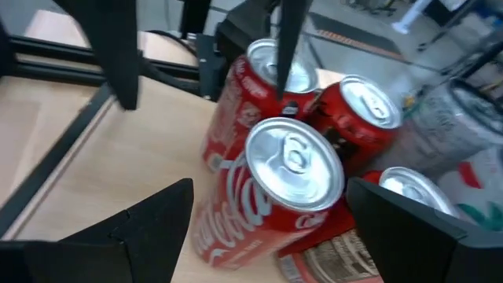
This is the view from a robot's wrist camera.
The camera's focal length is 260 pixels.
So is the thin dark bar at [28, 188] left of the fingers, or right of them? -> That's left.
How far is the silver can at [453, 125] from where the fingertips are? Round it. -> approx 14 cm
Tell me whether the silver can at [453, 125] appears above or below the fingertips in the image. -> In the image, the silver can at [453, 125] is above the fingertips.
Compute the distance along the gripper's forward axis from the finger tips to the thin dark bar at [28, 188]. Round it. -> Estimated 4 cm.
